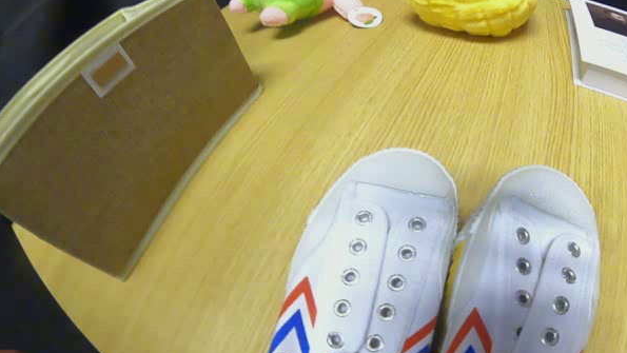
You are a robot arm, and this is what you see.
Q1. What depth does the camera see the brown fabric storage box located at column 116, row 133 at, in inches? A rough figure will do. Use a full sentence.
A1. Relative to the camera, the brown fabric storage box located at column 116, row 133 sits at a depth of 9 in.

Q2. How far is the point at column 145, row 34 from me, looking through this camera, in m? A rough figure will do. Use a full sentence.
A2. Looking through the camera, the point at column 145, row 34 is about 0.22 m away.

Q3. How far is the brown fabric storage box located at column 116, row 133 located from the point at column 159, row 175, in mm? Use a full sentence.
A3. distance from the brown fabric storage box located at column 116, row 133 to the point at column 159, row 175 is roughly 65 mm

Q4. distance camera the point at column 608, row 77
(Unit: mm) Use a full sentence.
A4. Measured from the camera, the point at column 608, row 77 is 234 mm away.

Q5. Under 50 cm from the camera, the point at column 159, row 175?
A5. Yes

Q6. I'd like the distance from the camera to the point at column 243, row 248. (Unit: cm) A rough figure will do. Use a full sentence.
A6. Measured from the camera, the point at column 243, row 248 is 25 cm away.

